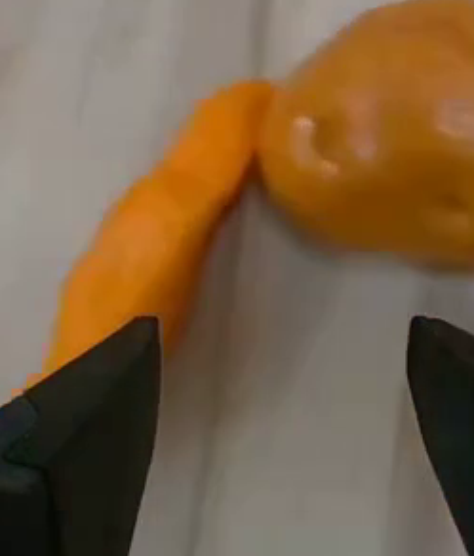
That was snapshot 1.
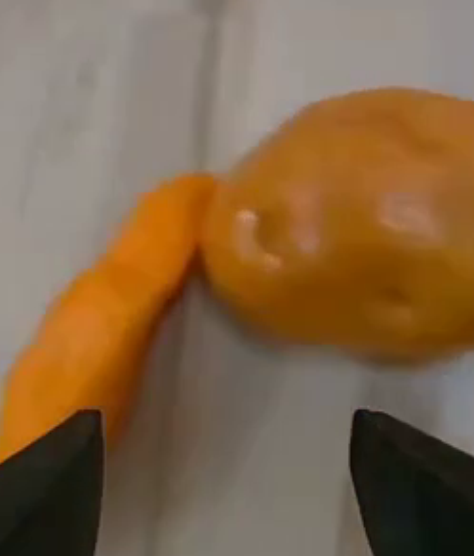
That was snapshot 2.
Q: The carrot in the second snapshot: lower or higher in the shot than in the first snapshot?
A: lower
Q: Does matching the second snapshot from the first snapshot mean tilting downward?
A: no
